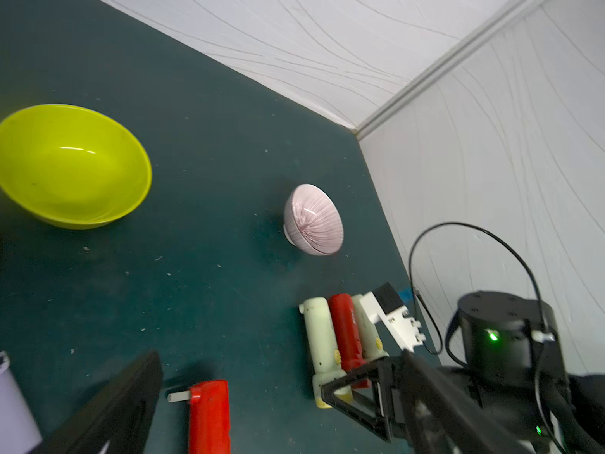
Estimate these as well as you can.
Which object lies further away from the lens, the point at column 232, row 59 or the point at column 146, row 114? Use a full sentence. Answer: Depth comparison of the point at column 232, row 59 and the point at column 146, row 114: the farther is the point at column 232, row 59.
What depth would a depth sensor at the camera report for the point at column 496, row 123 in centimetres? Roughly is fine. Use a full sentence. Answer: Along the camera's viewing axis, the point at column 496, row 123 is 62 cm out.
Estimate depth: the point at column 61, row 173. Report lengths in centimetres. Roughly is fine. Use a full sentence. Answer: The range from the camera to the point at column 61, row 173 is 23 cm.
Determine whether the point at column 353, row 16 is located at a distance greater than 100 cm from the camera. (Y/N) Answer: N
